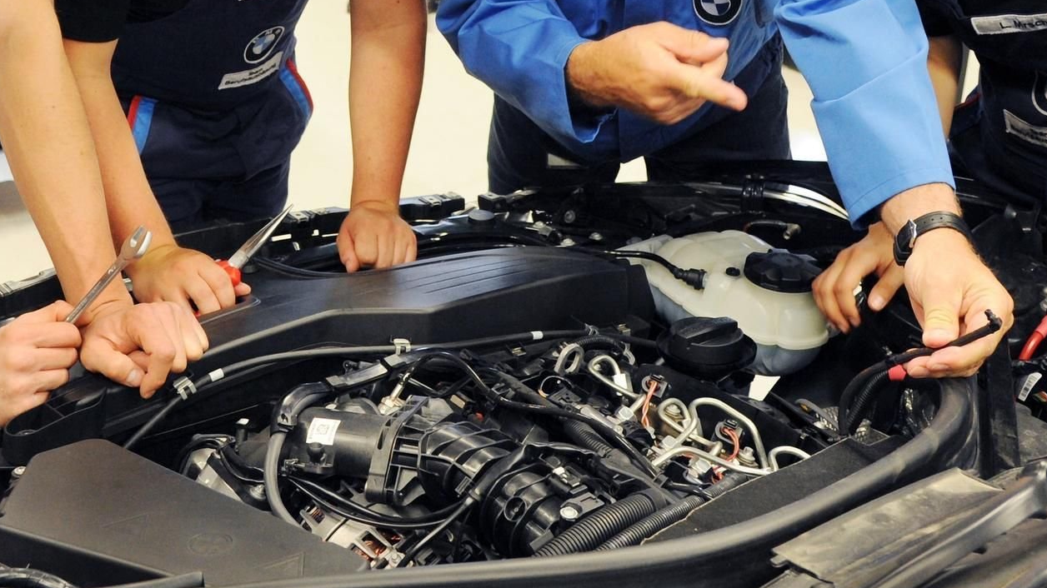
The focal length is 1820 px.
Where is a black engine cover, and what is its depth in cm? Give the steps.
Location: (147, 526)
Edges: (3, 502), (365, 564)
Span in pixels = sqrt((365 - 3)^2 + (564 - 502)^2) = 367 px
Actual span: about 24.9 cm
Depth = focal length * actual span / span in pixels = 1820 * 24.9 / 367 = 123.5 cm
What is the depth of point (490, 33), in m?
1.723
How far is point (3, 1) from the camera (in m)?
1.554
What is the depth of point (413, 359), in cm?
145.3
